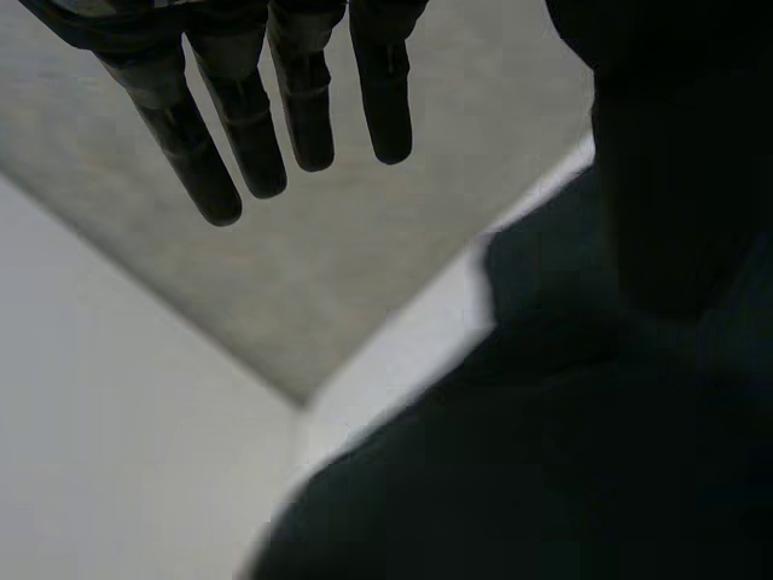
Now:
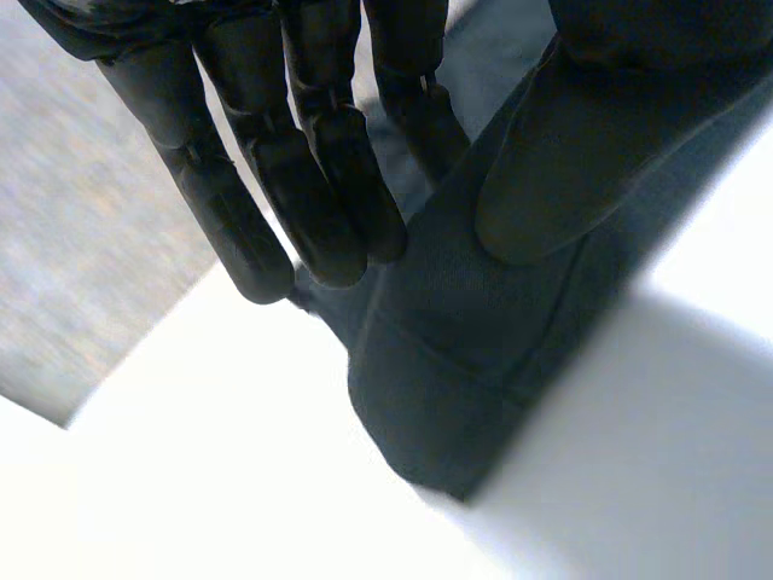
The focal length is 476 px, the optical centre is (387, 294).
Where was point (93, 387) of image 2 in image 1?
[336, 376]
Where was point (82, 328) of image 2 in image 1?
[332, 320]
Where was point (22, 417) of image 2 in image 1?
[282, 399]
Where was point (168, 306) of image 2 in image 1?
[409, 303]
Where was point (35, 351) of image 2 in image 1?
[292, 338]
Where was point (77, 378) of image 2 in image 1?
[324, 367]
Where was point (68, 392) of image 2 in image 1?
[315, 378]
